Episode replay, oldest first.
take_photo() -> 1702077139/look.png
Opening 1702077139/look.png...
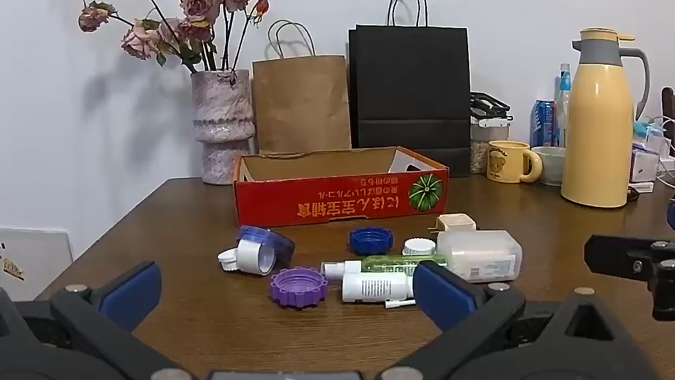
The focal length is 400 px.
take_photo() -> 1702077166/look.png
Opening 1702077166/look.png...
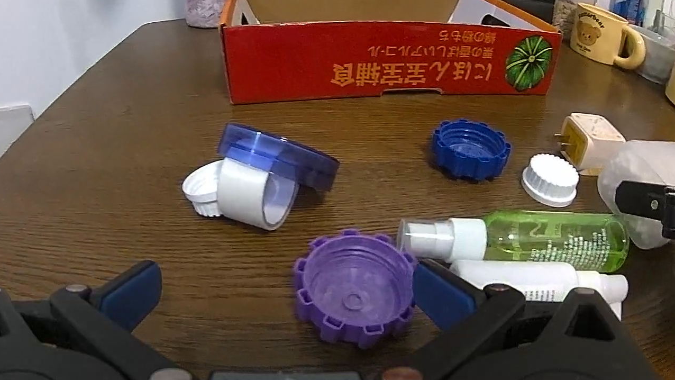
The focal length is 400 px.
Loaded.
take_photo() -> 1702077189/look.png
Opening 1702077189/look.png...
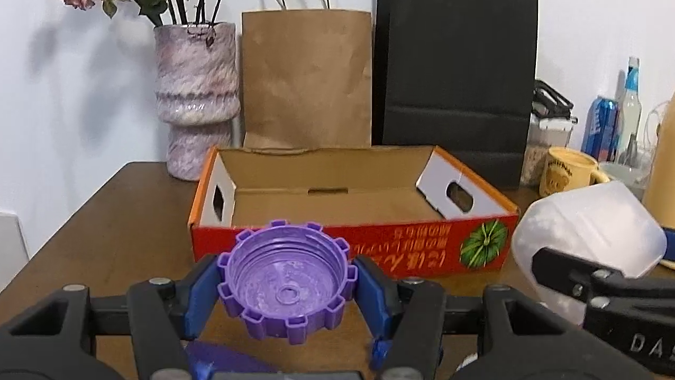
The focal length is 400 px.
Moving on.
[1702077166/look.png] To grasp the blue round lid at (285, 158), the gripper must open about 18 millimeters.
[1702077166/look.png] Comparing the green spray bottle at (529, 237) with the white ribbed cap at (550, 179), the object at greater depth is the white ribbed cap.
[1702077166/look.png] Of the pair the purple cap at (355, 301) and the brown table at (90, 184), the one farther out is the brown table.
